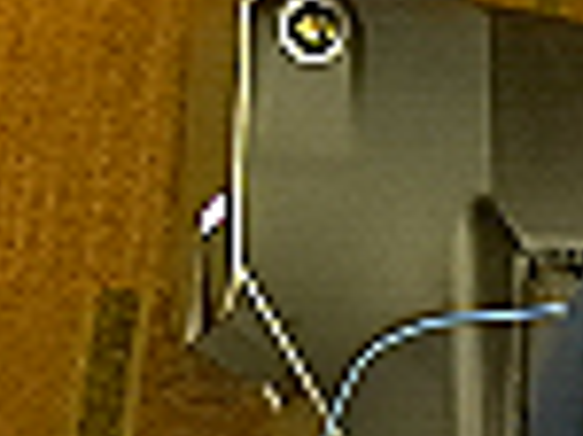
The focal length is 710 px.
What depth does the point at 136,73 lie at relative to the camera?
80.2 centimetres

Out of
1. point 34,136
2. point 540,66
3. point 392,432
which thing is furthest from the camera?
point 34,136

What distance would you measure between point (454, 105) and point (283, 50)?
0.149m

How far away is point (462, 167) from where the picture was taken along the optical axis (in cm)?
56.8

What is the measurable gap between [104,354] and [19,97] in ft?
0.934

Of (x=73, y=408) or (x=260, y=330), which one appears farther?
(x=73, y=408)

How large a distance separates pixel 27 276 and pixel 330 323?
0.389m

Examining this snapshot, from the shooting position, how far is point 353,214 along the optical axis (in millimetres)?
541

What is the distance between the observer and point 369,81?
21.73 inches

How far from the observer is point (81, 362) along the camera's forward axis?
798mm

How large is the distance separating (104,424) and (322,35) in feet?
1.635

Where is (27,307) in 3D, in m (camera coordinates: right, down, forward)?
(-0.268, 0.091, 0.783)

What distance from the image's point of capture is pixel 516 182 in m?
0.589

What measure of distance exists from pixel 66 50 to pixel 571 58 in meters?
0.523

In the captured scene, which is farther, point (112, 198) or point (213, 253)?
point (112, 198)

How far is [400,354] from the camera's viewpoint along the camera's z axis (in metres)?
0.541

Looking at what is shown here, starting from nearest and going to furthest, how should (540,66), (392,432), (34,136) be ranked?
(392,432) < (540,66) < (34,136)

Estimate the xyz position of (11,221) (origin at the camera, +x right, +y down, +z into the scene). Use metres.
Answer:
(-0.282, 0.002, 0.776)

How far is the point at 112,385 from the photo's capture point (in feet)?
2.647

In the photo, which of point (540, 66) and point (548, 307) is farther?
point (540, 66)

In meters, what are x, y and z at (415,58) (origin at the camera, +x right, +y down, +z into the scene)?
(0.102, -0.131, 0.565)

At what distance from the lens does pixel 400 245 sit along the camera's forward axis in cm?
54.7

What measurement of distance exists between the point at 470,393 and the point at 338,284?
0.132 m
